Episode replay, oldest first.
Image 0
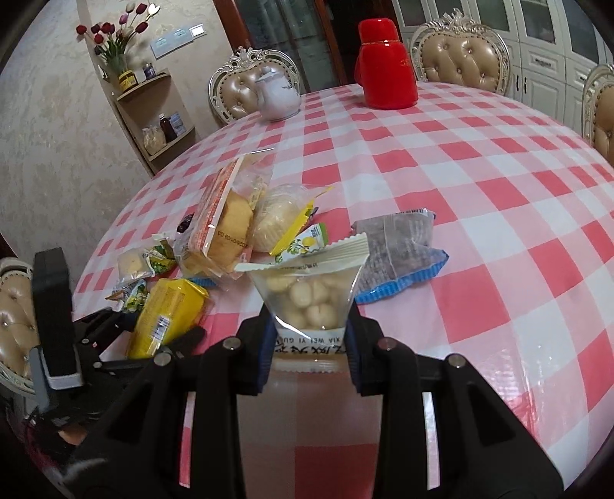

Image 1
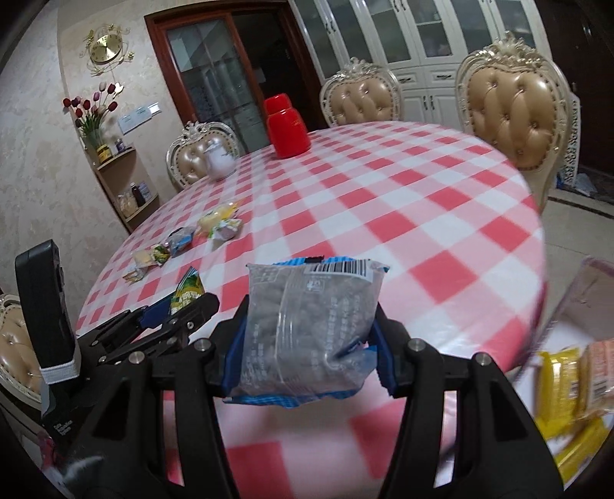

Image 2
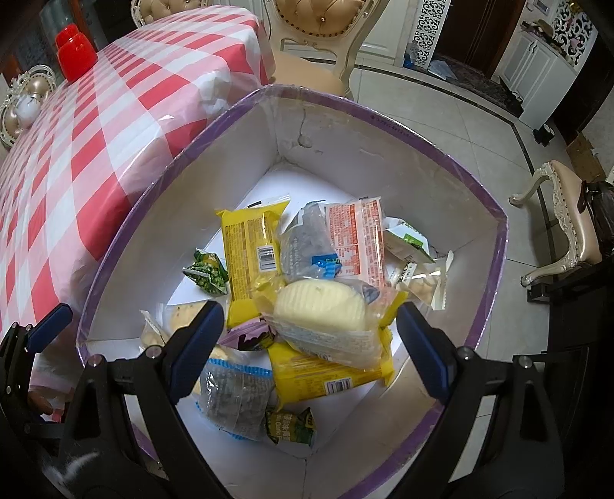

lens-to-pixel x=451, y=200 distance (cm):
17.9
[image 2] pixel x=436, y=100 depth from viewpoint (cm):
134.8
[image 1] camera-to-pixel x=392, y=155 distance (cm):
50.6
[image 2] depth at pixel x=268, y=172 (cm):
28.0
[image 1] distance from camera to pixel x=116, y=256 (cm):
66.0
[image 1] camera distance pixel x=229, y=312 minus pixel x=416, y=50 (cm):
-103.6
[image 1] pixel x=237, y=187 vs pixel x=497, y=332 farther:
pixel x=237, y=187
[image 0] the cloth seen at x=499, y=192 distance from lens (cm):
20.3
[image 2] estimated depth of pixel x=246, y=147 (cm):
21.3
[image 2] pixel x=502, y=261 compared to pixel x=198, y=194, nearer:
pixel x=502, y=261
